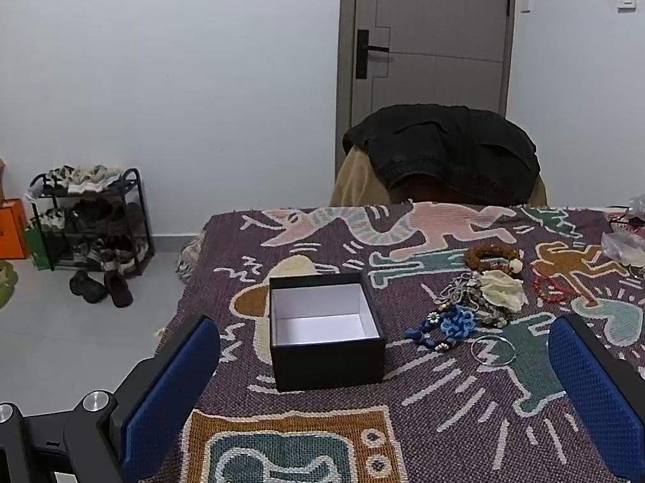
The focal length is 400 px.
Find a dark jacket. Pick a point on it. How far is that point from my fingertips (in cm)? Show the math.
Where the fingertips would meet: at (381, 304), depth ≈ 13.1 cm
Dark jacket: at (476, 153), depth ≈ 94.2 cm
Forward = object depth - fingertip depth = 94.2 - 13.1 = 81.1 cm
Right of the fingertips ≈ 23.0 cm
Down from the fingertips ≈ -15.3 cm
Total distance = √(forward² + right² + down²) = √(81.1² + 23.0² + (-15.3)²) = 85.7 cm
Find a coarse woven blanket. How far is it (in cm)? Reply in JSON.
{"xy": [458, 471], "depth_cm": 26.2}
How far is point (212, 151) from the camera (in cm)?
180.0
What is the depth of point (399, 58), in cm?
180.9
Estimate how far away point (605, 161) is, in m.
1.279
